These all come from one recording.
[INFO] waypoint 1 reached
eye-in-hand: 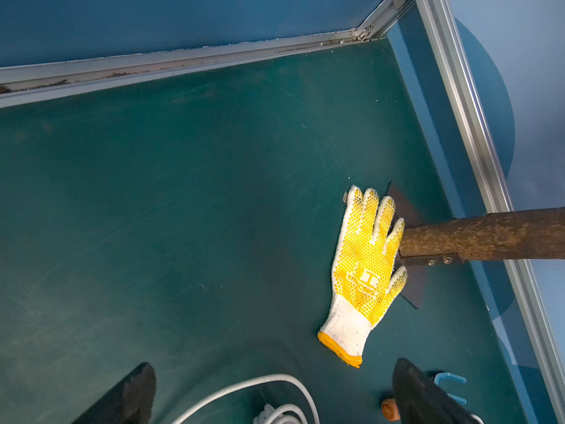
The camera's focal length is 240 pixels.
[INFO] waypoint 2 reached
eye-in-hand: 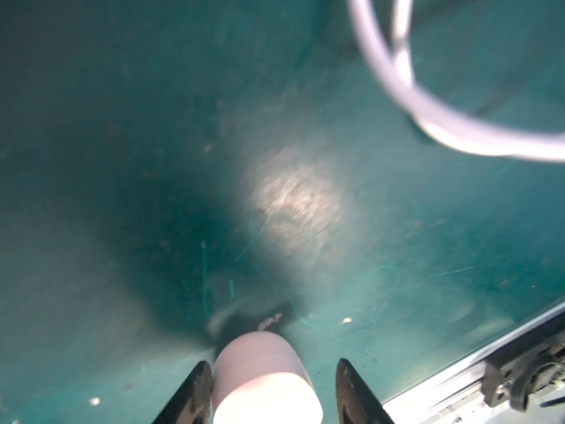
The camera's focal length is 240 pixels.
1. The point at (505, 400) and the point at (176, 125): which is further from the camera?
The point at (505, 400)
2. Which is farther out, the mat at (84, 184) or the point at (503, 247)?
The point at (503, 247)
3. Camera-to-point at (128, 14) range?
5.6 cm
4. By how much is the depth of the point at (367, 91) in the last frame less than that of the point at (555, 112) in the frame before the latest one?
31.0 cm
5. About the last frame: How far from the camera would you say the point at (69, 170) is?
6.2 cm
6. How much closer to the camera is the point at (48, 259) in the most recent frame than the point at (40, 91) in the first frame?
10.7 cm
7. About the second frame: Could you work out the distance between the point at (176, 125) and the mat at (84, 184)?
2.9 cm
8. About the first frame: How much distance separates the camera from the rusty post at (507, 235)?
27.1 cm
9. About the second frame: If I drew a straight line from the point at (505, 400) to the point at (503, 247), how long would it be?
17.5 cm
